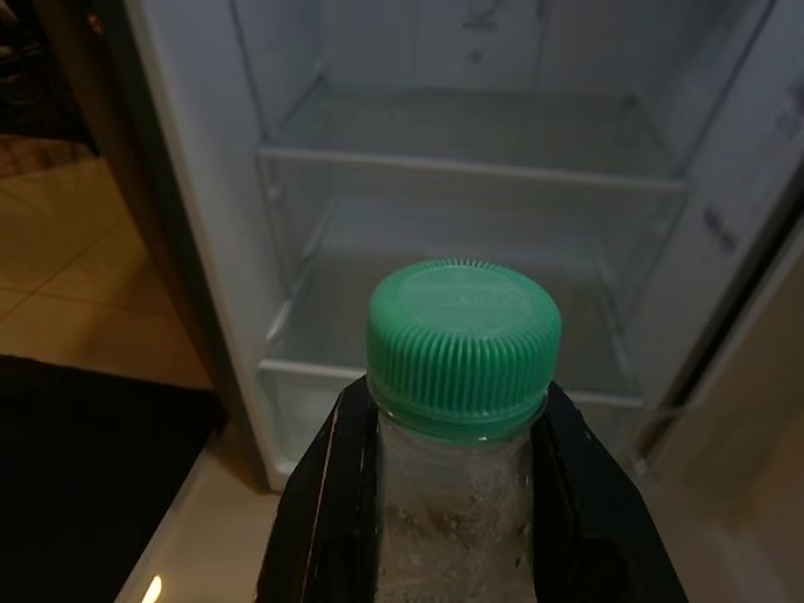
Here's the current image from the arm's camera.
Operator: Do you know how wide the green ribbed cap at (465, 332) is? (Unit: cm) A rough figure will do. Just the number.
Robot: 3
